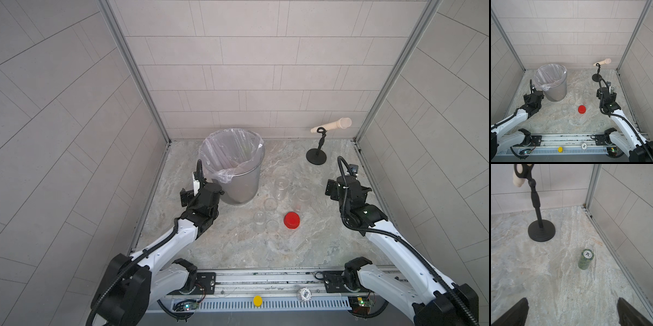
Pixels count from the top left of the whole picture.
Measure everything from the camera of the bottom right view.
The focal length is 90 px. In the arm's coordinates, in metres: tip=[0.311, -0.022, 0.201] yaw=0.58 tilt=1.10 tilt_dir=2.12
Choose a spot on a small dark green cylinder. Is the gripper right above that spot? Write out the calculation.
Small dark green cylinder: at (585, 259)
Spot straight below the gripper: (565, 314)
Offset right in the image ≈ 0.051 m
Offset up in the image ≈ 0.125 m
Image right, in the arm's axes = (cos(yaw), sin(yaw)) = (cos(0.58), sin(0.58)) = (0.836, 0.548)
Image up, in the arm's axes = (-sin(yaw), cos(yaw)) = (-0.548, 0.836)
Move = offset right × image right + offset up × image up = 0.051 × (0.836, 0.548) + 0.125 × (-0.548, 0.836) = (-0.026, 0.132) m
Goal = tip + move = (0.311, -0.022) + (-0.026, 0.132) = (0.285, 0.110) m
Distance to move = √((-0.026)² + 0.132²) = 0.135 m
Lined up (within 0.02 m)? 0.135 ≥ 0.02, so no
